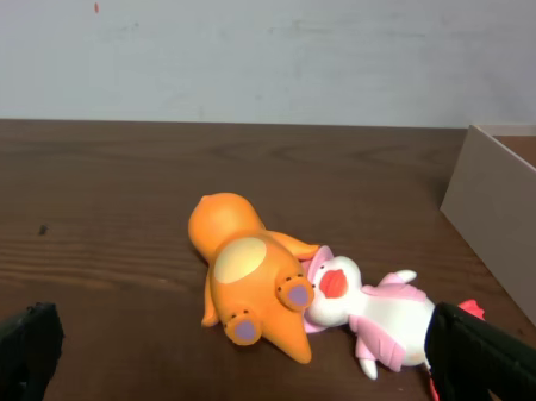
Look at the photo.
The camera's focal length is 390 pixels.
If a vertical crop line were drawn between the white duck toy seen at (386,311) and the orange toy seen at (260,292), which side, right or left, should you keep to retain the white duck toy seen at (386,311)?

Right.

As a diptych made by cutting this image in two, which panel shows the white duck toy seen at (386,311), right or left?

Right.

